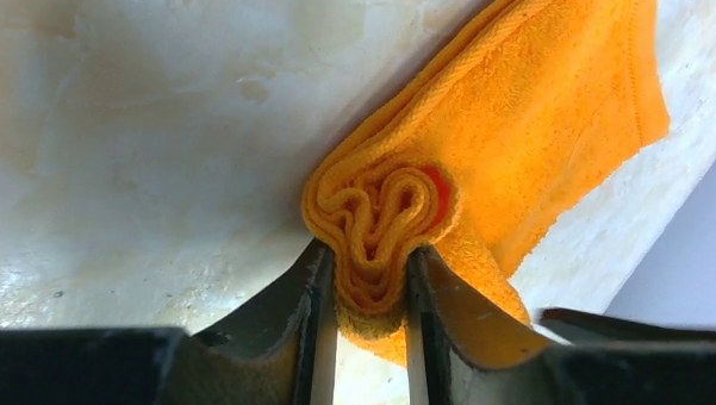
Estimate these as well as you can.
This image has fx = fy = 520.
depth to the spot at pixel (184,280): 0.125 m
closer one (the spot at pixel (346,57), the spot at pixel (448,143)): The spot at pixel (346,57)
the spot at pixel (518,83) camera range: 0.151 m
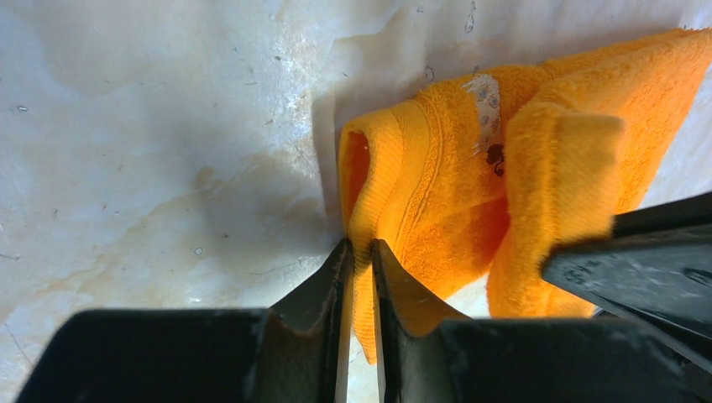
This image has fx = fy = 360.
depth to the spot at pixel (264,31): 0.098 m
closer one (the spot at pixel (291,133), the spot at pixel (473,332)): The spot at pixel (473,332)
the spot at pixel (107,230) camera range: 0.099 m
